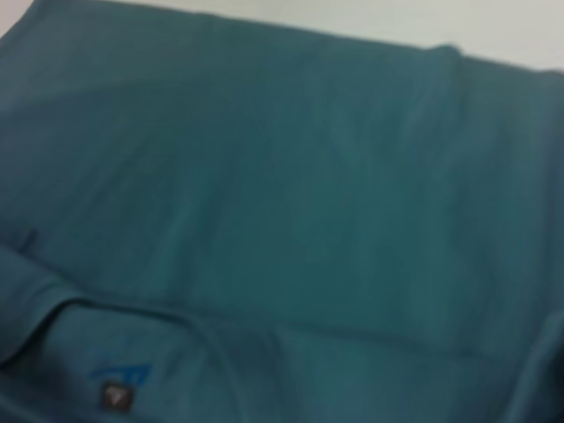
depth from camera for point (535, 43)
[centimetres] 45.4 cm
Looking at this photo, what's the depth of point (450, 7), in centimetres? 49.9 cm
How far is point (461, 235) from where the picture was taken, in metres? 0.335 m
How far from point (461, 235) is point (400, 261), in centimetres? 4.1 cm
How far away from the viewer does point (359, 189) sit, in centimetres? 36.8 cm
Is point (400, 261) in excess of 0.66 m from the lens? no
